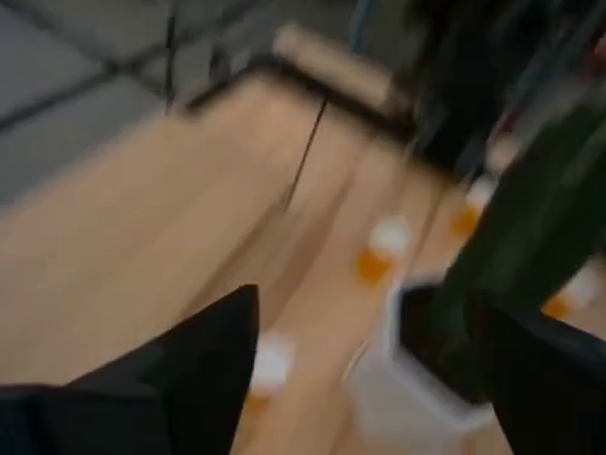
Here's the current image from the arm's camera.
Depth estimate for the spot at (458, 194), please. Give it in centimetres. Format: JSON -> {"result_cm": 69.0}
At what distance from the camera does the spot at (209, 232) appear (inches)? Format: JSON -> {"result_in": 18.4}
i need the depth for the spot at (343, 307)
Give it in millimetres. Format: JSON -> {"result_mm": 501}
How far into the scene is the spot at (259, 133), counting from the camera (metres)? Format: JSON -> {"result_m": 0.656}
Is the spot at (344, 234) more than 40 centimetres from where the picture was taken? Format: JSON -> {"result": true}
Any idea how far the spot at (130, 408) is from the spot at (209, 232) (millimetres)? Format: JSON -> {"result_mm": 425}
